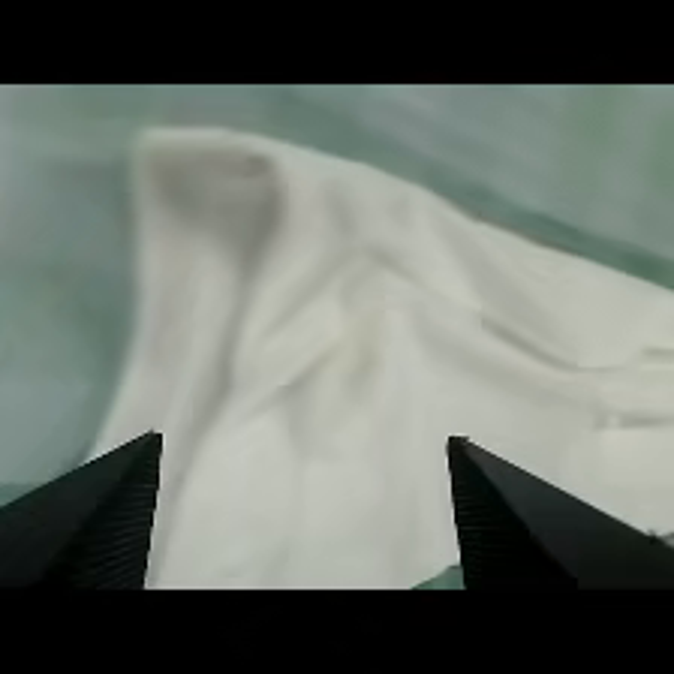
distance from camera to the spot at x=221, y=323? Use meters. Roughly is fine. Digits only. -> 0.27
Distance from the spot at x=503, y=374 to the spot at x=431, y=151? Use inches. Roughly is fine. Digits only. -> 5
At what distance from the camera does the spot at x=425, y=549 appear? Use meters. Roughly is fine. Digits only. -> 0.38
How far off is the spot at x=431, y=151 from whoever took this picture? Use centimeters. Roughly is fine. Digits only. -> 30
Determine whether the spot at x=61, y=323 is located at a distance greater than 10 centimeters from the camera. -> Yes.
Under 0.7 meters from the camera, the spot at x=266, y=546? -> Yes.
